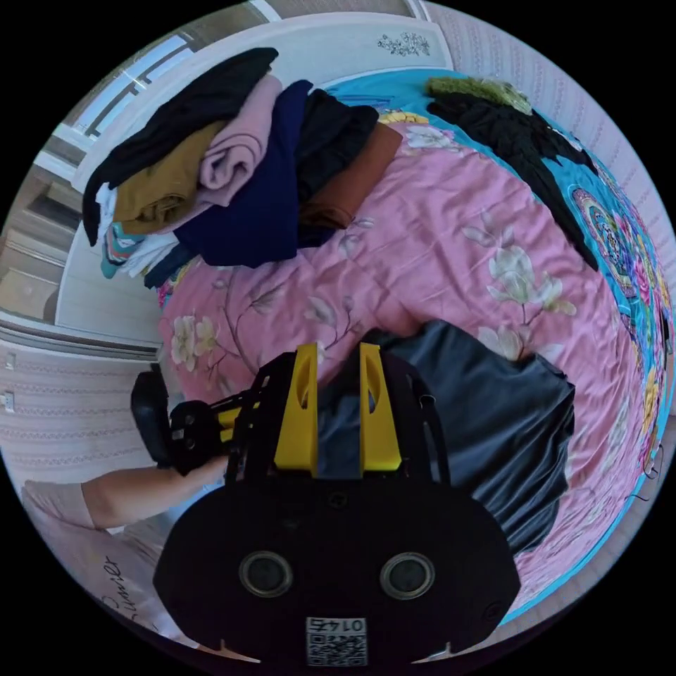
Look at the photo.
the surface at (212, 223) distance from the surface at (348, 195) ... 20.8 cm
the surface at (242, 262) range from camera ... 28.1 cm
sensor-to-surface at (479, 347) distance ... 22.3 cm
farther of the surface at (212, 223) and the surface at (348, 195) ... the surface at (348, 195)
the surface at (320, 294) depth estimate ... 29.1 cm
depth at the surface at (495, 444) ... 20.0 cm
